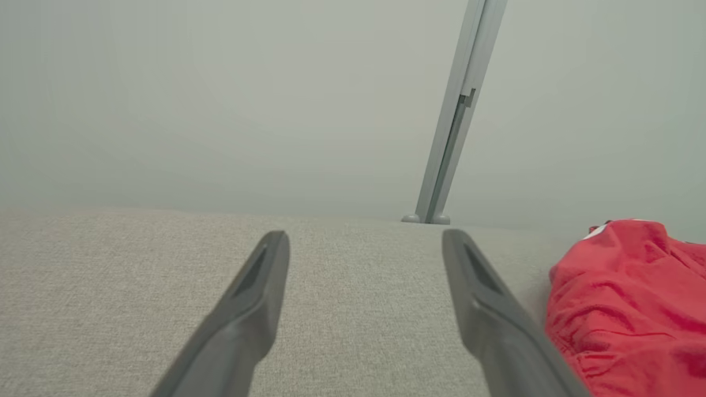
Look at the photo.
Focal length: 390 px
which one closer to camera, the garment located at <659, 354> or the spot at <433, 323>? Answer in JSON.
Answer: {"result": "garment located at <659, 354>"}
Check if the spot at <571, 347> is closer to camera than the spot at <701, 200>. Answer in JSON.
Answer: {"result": true}
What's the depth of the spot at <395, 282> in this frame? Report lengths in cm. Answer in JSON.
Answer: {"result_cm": 34.0}
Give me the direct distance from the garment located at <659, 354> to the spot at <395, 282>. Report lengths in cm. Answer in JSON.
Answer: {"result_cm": 19.4}
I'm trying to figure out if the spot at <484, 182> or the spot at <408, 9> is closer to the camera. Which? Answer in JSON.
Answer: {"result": "spot at <408, 9>"}
